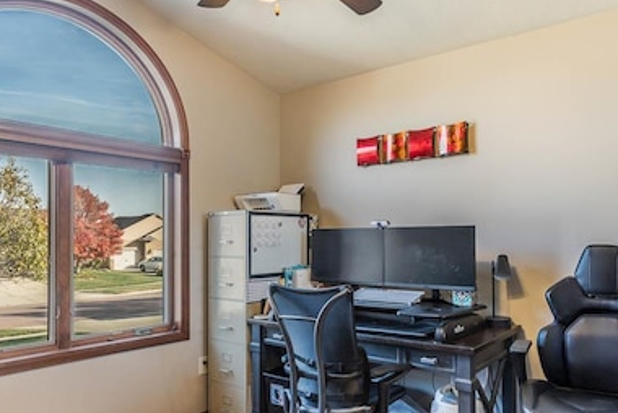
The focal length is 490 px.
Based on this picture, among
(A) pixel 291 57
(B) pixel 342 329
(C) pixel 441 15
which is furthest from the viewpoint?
(A) pixel 291 57

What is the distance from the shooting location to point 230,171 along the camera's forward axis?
3.73 metres

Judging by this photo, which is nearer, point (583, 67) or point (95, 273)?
point (583, 67)

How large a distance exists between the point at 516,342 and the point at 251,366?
1693 mm

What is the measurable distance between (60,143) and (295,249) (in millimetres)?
1595

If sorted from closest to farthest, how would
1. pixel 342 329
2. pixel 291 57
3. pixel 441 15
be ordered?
pixel 342 329 < pixel 441 15 < pixel 291 57

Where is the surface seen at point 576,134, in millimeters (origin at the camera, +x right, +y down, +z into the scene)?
(1473, -396, 2566)

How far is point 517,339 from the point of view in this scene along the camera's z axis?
2.66 m

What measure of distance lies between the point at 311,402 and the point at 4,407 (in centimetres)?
160

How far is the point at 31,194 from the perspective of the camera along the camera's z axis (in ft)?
9.51

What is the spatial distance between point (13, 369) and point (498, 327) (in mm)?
2604

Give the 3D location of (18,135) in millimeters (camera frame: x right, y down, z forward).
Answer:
(-1503, -362, 2754)

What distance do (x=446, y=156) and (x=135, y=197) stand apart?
203 cm

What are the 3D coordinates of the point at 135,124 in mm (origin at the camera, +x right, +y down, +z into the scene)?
(-1105, -525, 3336)

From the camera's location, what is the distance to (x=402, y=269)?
2.90m

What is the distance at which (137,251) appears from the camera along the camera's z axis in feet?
10.9

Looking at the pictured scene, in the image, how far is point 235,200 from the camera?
3723 mm

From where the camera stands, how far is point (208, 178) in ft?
11.8

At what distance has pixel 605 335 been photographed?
2.24m

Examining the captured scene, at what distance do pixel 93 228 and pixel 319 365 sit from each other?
1.72 meters

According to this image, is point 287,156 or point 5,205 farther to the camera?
point 287,156

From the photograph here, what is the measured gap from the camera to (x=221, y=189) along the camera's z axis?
3.67 m
